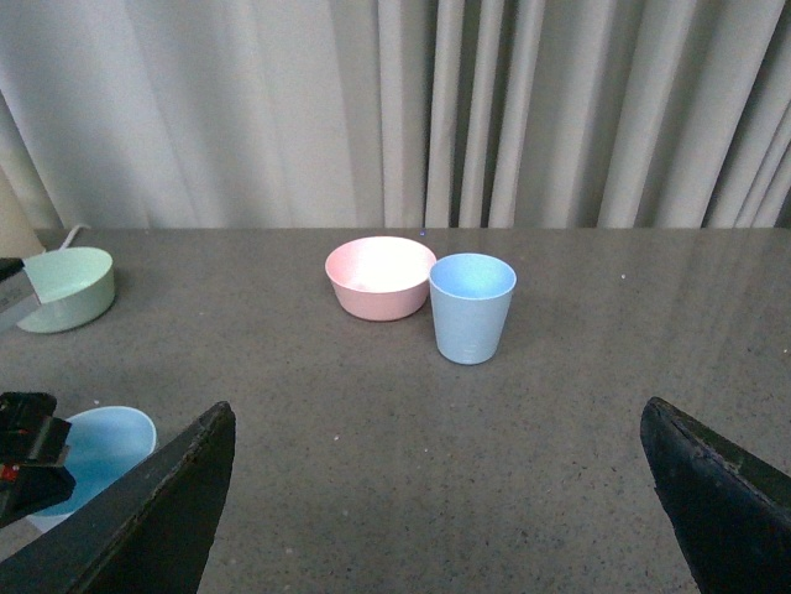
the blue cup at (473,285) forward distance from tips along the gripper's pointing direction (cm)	35
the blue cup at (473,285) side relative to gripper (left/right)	right
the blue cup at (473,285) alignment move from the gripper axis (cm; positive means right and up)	(7, -16)
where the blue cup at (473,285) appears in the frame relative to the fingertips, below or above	above
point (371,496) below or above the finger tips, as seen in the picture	below
